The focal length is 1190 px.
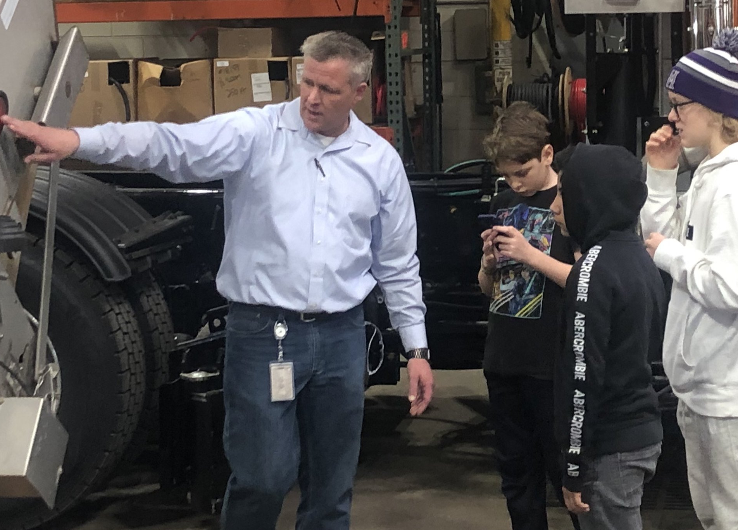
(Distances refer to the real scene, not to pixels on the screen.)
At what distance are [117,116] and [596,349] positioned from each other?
284 cm

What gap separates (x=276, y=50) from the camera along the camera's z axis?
5.16 meters

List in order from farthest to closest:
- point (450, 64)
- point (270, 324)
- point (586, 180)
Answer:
point (450, 64)
point (270, 324)
point (586, 180)

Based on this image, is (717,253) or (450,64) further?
(450,64)

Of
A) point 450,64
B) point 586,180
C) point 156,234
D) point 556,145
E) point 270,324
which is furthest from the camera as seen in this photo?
point 450,64

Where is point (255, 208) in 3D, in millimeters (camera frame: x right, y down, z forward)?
(-284, -142, 3019)

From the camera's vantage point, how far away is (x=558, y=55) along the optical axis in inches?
272

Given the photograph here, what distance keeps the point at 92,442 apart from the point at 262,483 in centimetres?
104

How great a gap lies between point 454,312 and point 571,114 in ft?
3.15

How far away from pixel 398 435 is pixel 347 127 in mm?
2443

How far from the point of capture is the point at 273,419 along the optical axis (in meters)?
3.04

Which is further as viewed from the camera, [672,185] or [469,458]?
[469,458]

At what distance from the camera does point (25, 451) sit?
231cm

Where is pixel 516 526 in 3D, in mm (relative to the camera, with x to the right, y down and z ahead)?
(416, 735, 3352)

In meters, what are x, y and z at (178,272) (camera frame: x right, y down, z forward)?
(-0.69, 0.03, 4.44)

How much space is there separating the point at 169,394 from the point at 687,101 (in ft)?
6.85

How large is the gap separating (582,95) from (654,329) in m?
1.61

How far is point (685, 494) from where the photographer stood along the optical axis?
14.2 ft

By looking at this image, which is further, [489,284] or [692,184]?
[489,284]

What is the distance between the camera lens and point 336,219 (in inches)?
119

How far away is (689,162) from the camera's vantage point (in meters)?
3.73

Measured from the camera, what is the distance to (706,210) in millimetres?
2696

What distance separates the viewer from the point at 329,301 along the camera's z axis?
3.01m
